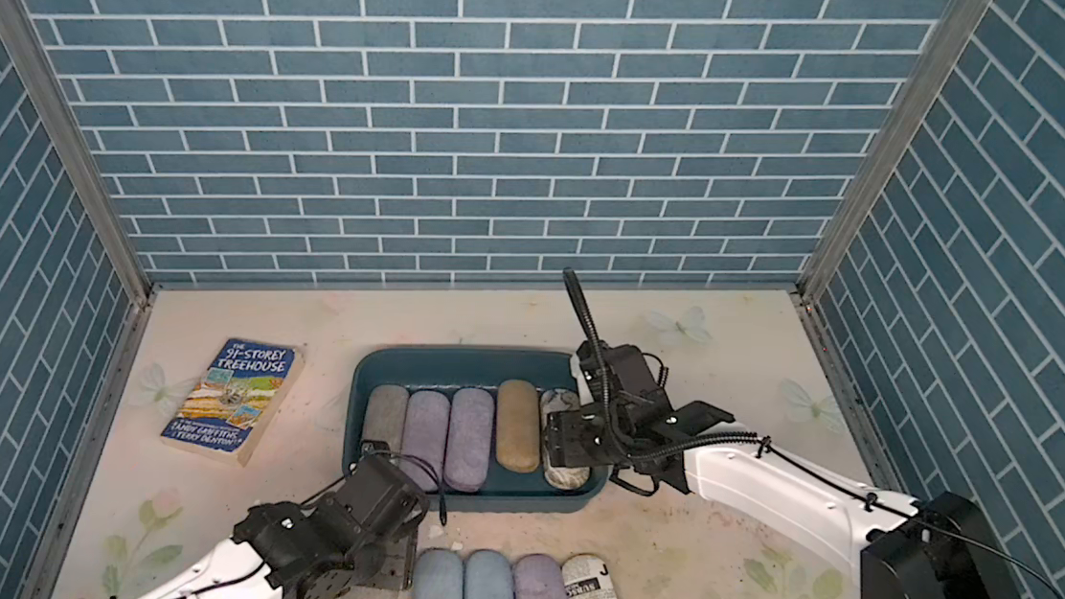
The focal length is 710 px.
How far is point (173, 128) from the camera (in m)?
1.03
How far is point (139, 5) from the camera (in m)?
0.89
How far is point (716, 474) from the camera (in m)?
0.61
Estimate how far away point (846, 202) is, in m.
1.13
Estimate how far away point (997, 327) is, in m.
0.85
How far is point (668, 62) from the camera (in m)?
0.95
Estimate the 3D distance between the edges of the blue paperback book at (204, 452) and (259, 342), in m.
0.19
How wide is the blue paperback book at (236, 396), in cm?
14.6
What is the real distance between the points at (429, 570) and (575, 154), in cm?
63.8
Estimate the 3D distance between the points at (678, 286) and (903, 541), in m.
0.83
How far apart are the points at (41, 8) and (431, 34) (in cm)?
49.3
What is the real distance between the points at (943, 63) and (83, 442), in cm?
133.7
